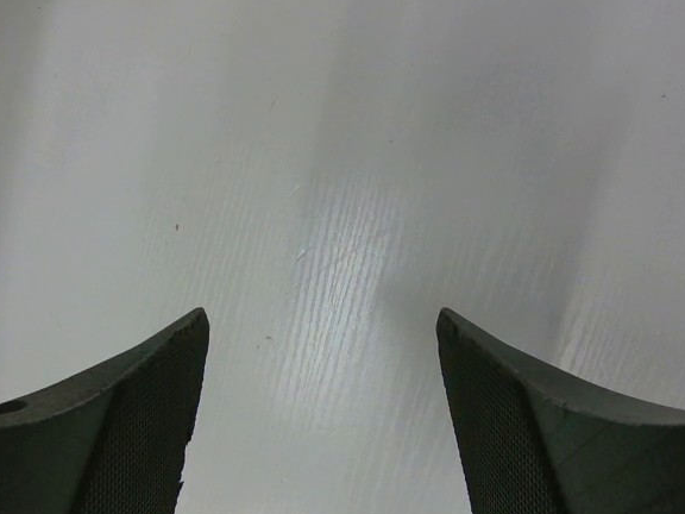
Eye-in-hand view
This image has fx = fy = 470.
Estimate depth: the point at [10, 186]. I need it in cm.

I'd say 30.9 cm.

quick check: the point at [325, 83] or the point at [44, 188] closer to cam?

The point at [325, 83] is closer.

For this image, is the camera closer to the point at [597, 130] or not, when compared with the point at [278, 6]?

yes

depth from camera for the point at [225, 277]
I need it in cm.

About 24.9 cm.

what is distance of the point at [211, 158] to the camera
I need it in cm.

I'd say 25.2 cm.

